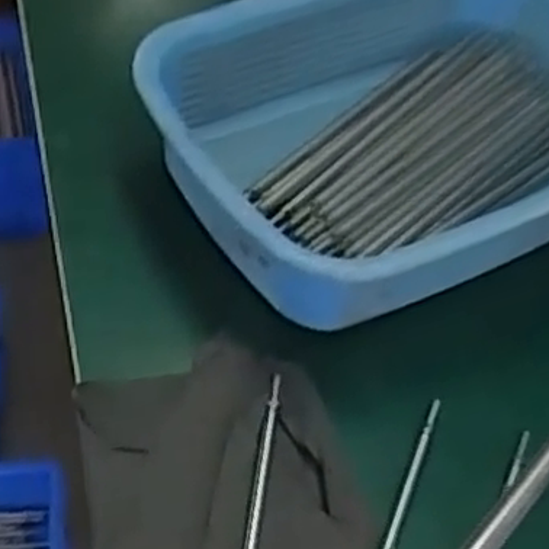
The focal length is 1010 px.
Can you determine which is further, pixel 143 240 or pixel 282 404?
pixel 143 240

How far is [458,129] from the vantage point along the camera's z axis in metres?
0.705

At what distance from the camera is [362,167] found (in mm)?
668

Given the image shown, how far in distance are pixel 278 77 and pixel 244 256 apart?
6.54 inches

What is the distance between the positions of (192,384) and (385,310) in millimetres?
130

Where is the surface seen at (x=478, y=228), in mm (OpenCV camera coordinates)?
(114, -25, 575)

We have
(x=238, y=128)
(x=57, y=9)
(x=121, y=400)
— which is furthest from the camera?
(x=57, y=9)

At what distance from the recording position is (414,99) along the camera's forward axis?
2.336 feet

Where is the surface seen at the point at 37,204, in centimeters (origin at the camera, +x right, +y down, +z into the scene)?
(-34.5, -10.2, 145.9)

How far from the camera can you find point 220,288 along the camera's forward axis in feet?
2.252

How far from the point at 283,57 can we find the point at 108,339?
9.21 inches

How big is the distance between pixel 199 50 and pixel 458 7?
8.85 inches

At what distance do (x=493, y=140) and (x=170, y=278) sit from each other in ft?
0.793

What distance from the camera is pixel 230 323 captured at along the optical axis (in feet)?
2.242

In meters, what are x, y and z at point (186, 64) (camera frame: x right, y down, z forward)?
(-0.058, -0.137, 0.674)

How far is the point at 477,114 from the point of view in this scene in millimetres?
716

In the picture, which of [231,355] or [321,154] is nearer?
[231,355]

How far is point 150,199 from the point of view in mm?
698

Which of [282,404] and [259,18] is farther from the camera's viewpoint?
[259,18]

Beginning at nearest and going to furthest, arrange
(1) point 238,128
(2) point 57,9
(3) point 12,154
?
(1) point 238,128 < (2) point 57,9 < (3) point 12,154

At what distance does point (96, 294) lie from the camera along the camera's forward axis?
0.719m

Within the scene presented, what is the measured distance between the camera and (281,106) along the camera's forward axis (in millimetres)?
742

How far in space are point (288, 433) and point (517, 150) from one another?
0.276 meters
